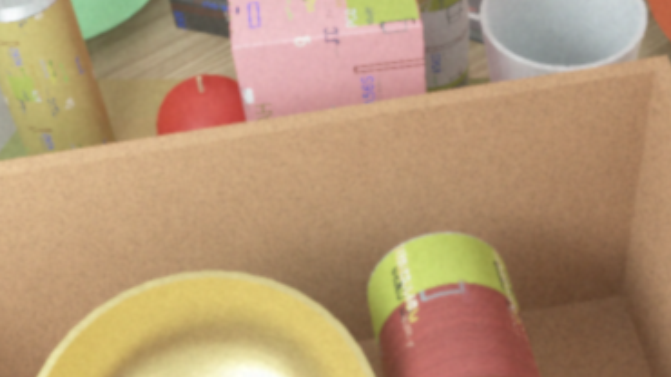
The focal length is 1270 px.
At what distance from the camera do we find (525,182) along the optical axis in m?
0.608

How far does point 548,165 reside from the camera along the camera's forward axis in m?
0.602

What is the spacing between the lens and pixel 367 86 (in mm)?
627

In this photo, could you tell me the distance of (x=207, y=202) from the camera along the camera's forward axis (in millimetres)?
587
